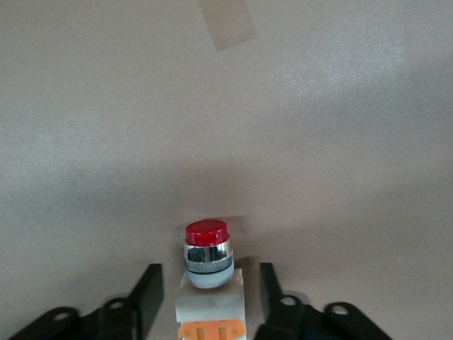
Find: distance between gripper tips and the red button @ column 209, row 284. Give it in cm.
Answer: 1.6
